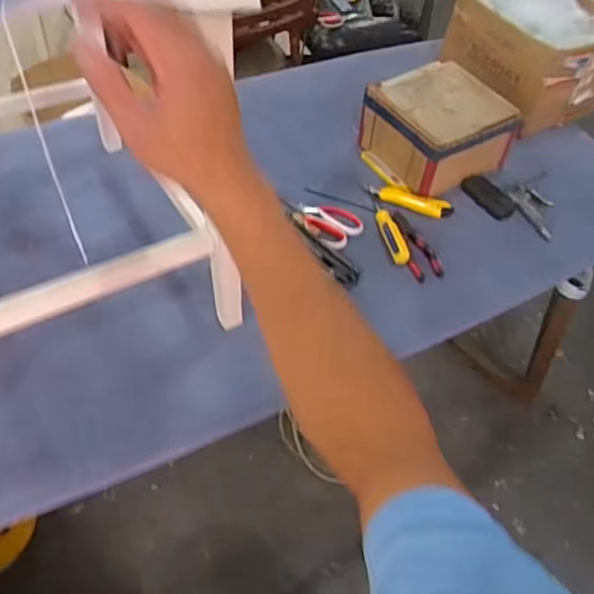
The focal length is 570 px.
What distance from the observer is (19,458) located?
757 millimetres

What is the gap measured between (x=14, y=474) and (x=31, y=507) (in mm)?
49

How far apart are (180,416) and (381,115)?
0.685m

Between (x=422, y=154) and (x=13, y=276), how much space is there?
749mm

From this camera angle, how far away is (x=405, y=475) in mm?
393

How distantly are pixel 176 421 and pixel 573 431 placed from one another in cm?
132.1

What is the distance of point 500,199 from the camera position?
1134 millimetres

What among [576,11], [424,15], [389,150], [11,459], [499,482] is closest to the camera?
[11,459]

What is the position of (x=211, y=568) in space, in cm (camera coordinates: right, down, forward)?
(-20.0, 63.8, 134.5)

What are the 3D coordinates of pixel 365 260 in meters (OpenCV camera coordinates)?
(0.123, -0.064, 1.024)

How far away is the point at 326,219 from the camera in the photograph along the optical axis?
104.1 centimetres

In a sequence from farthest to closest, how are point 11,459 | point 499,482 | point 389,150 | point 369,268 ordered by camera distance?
point 499,482 → point 389,150 → point 369,268 → point 11,459

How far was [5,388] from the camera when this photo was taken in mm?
799

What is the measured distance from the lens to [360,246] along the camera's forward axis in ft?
3.410

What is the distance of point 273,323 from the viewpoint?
1.373ft

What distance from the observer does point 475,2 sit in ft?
4.114

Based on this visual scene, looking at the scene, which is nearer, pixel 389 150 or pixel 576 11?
pixel 389 150

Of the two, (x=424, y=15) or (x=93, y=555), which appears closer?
(x=93, y=555)

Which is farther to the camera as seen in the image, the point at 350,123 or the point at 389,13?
the point at 389,13

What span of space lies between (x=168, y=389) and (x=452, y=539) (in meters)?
0.618

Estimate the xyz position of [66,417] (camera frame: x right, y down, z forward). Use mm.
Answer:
(-319, 168, 796)

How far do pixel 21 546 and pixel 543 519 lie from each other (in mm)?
1299

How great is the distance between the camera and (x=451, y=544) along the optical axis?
10.91 inches
